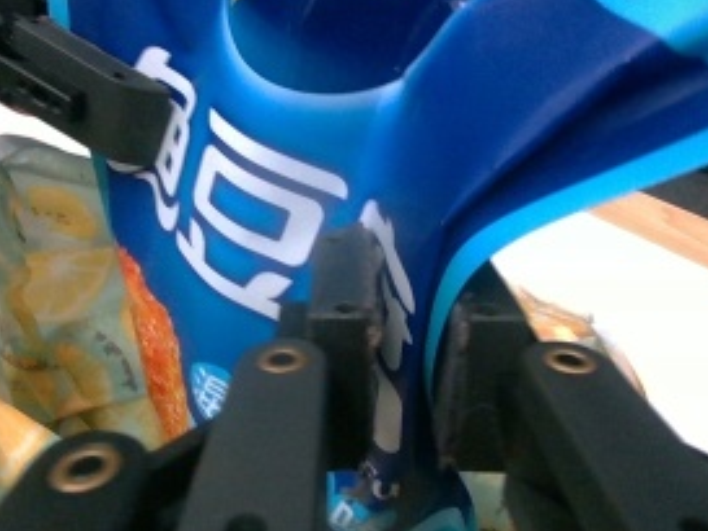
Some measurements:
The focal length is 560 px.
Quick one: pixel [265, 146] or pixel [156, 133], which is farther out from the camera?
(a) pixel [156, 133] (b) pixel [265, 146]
(a)

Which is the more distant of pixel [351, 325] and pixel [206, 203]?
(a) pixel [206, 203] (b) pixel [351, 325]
(a)

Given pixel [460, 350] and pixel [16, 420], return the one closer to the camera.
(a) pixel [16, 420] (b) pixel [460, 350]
(b)

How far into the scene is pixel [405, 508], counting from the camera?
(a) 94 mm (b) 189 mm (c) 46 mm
(a)

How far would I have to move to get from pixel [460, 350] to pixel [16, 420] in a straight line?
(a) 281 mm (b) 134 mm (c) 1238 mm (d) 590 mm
(b)

